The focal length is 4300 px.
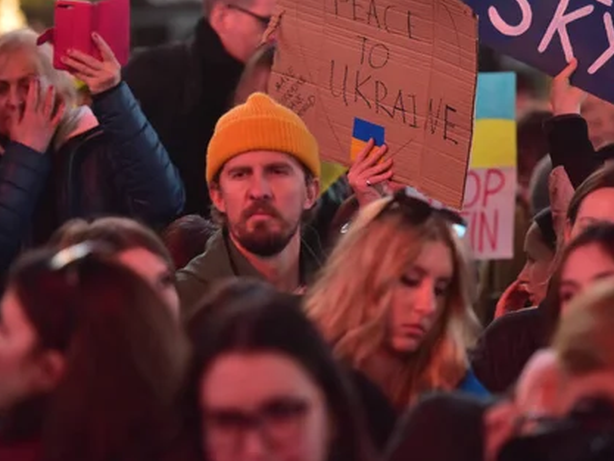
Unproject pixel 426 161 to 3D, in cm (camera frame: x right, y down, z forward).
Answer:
(39, -23, 1417)

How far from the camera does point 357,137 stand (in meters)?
14.6

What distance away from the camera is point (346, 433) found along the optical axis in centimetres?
858

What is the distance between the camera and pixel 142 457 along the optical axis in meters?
8.62

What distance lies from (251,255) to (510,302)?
2.14 meters

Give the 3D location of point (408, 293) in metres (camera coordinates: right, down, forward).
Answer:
(0.26, 0.16, 11.18)

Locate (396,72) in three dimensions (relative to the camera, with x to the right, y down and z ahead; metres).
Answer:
(0.30, -0.53, 14.42)

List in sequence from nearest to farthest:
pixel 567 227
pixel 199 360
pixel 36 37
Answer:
1. pixel 199 360
2. pixel 567 227
3. pixel 36 37

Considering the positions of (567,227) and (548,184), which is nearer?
(567,227)

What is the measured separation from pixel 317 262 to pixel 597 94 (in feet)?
4.98

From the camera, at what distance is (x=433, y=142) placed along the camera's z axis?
558 inches

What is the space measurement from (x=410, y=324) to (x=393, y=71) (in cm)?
344

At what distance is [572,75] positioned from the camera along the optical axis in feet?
48.0

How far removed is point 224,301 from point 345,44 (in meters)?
5.26

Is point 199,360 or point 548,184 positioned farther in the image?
point 548,184

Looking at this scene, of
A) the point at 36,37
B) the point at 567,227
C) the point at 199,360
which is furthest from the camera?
the point at 36,37

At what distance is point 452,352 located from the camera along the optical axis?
11.2 metres

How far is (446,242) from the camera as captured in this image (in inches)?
449

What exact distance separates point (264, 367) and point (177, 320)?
121 centimetres

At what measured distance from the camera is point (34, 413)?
9.03 meters

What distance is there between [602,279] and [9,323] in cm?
185

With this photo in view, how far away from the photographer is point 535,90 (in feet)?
136

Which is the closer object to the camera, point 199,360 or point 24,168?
point 199,360
